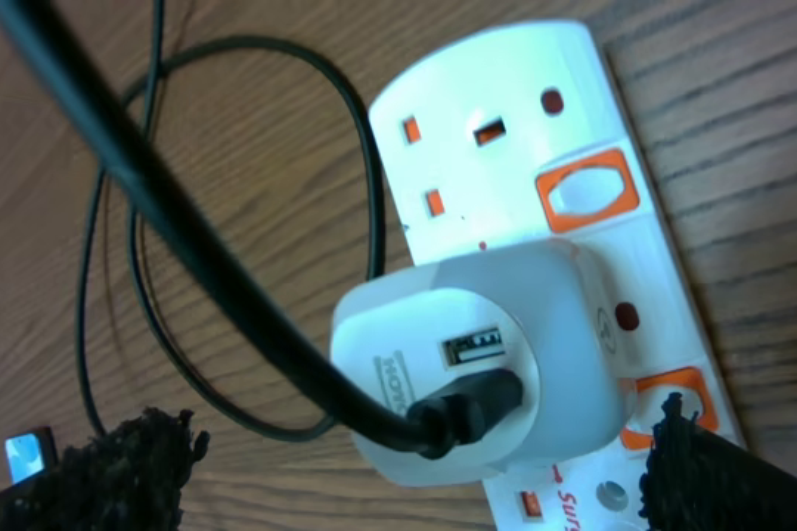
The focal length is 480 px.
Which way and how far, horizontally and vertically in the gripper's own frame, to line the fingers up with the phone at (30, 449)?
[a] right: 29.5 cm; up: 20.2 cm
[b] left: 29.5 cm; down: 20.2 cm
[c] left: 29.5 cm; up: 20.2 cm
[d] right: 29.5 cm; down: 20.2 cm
b
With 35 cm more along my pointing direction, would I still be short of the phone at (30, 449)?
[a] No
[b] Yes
a
